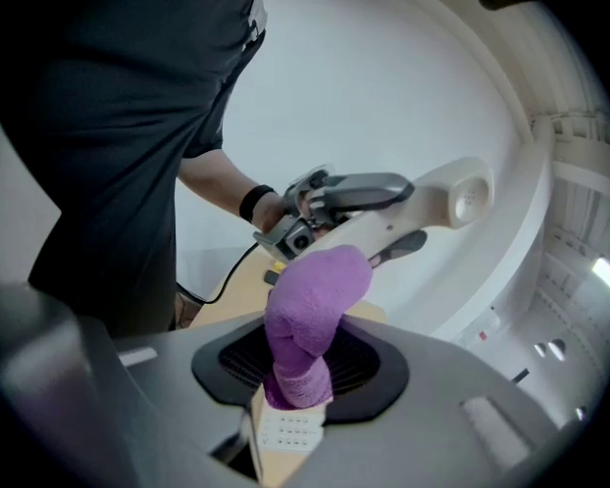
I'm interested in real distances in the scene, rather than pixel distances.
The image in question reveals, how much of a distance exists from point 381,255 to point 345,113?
67.4 centimetres

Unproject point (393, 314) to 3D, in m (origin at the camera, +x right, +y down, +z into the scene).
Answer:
(0.716, 0.568, 1.033)

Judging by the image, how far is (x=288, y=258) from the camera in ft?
0.551

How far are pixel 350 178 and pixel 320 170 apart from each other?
0.062 m

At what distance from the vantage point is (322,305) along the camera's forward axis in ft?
0.259

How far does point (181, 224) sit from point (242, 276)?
1.792 feet

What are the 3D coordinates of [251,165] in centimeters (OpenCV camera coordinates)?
(-24.5, -36.2, 60.7)

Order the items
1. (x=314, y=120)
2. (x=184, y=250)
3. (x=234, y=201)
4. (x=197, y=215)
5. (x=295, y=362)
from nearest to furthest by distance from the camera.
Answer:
1. (x=295, y=362)
2. (x=234, y=201)
3. (x=314, y=120)
4. (x=197, y=215)
5. (x=184, y=250)

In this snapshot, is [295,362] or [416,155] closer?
[295,362]

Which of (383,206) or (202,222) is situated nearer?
(383,206)

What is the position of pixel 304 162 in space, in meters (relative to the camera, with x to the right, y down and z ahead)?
(-0.002, -0.359, 0.597)

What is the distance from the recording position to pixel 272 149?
1.886 ft

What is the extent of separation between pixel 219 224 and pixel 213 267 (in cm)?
30.5

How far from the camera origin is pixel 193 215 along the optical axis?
2.272ft

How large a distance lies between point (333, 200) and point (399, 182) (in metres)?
0.060

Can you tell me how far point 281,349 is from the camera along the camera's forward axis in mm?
78

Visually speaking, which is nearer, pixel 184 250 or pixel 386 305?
pixel 184 250

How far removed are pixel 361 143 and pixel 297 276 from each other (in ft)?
2.279

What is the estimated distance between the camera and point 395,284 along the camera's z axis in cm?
88.9

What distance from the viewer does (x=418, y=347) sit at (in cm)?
5.0

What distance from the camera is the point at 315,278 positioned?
8.5 cm

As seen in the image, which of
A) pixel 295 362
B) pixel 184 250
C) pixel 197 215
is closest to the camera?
pixel 295 362

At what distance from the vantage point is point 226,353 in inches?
2.11
